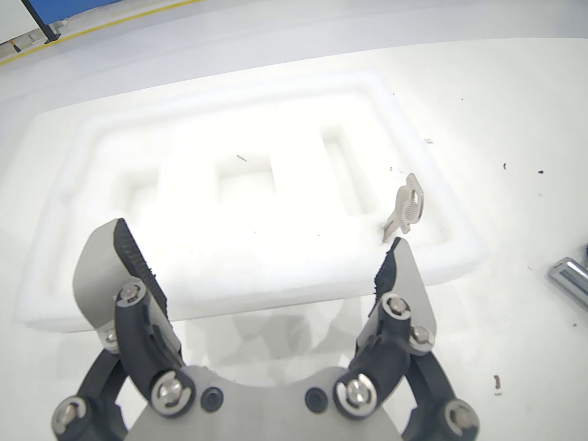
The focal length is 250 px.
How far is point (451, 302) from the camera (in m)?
0.165
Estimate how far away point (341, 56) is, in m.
0.320
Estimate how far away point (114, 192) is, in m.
0.204
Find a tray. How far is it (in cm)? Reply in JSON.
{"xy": [241, 281], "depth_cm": 14.9}
